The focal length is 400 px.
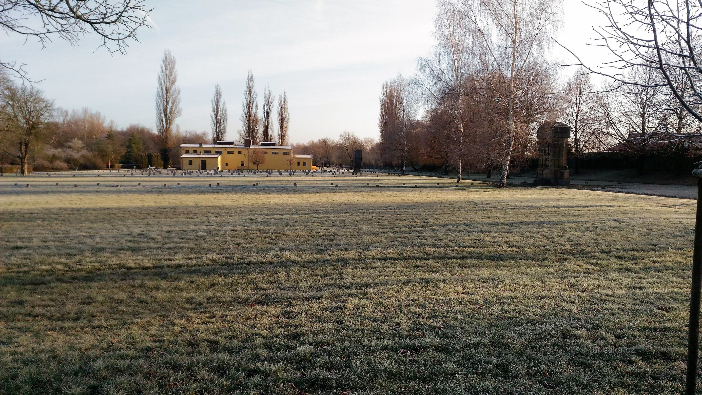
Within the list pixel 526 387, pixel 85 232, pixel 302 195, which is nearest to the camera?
pixel 526 387

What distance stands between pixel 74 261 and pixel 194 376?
471 centimetres

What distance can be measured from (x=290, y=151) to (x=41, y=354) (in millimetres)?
66078

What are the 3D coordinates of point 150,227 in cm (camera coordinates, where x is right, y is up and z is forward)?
(-472, -71, 944)

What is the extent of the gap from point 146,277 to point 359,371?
3878mm

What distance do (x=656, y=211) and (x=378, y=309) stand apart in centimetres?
1207

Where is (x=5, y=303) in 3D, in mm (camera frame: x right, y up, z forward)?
(-3851, -1183, 4461)

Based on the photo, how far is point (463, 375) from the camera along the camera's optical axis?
2859mm

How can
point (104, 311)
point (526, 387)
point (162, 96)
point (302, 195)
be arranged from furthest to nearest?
point (162, 96)
point (302, 195)
point (104, 311)
point (526, 387)

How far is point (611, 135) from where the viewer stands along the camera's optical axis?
18.7 metres

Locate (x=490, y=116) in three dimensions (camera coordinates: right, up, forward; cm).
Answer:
(936, 544, 2683)

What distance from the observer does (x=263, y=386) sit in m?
2.73

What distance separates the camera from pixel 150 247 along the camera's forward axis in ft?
24.0

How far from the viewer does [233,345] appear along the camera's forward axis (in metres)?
3.37

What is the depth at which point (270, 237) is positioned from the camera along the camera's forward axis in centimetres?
830

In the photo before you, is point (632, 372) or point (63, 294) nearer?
point (632, 372)

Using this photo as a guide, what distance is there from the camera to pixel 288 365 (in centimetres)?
301

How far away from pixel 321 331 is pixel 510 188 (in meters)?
22.7

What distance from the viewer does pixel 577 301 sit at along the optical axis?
4.49m

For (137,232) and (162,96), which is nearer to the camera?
(137,232)

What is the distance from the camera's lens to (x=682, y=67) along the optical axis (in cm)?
224

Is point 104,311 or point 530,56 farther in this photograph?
point 530,56

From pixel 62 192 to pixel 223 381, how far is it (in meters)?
20.9
